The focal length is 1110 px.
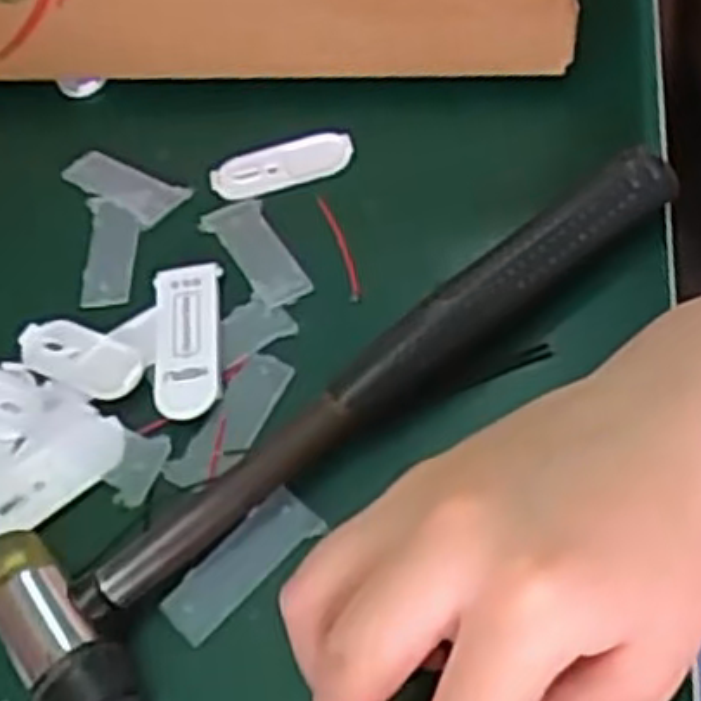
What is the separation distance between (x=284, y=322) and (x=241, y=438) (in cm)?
4.3

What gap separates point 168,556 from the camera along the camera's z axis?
0.995 feet

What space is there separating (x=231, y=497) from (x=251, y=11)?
0.546ft

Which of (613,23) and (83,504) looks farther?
(613,23)

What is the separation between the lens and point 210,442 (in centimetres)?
33.5

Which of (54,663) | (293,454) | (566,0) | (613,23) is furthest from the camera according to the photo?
(613,23)

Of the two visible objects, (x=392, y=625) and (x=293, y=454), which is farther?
(x=293, y=454)

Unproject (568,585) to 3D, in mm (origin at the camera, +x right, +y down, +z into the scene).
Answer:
(45, 49, 234)

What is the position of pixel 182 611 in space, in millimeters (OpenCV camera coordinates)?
(-46, 71, 310)

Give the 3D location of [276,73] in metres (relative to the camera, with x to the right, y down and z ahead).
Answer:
(-0.027, -0.101, 0.400)

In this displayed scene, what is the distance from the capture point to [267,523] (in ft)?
1.043

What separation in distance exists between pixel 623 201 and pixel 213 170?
0.477ft

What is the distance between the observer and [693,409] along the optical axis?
0.270 m

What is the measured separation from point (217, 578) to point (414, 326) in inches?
3.54

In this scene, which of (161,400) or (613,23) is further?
(613,23)

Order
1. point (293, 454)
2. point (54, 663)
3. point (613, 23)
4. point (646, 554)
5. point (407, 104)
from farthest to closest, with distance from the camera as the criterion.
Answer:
point (613, 23) > point (407, 104) > point (293, 454) > point (54, 663) > point (646, 554)

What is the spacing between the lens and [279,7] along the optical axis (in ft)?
1.201

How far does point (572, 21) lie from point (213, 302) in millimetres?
152

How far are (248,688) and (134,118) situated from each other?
0.727ft

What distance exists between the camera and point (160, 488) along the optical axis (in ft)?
1.087

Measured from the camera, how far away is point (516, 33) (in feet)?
1.201

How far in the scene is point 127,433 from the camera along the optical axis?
33.9 cm

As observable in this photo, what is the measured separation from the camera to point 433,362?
0.323m
